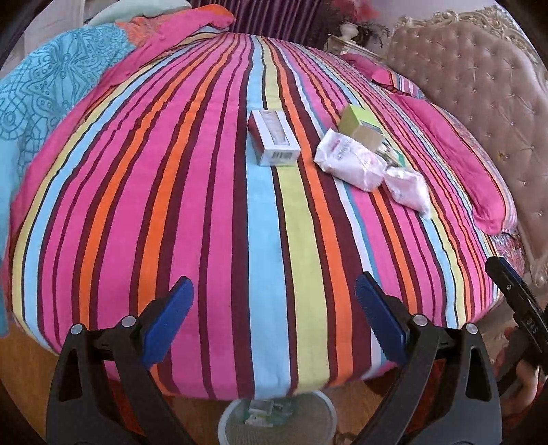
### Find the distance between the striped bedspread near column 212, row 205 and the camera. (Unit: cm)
Roughly 20.1 centimetres from the viewpoint.

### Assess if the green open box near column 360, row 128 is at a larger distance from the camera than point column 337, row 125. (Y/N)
N

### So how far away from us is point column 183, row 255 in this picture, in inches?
About 6.7 inches from the camera.

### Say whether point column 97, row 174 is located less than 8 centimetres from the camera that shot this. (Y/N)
N

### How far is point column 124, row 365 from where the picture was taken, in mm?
Its depth is about 42 millimetres.

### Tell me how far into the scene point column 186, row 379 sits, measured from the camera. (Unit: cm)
I'd estimate 12.3 centimetres.

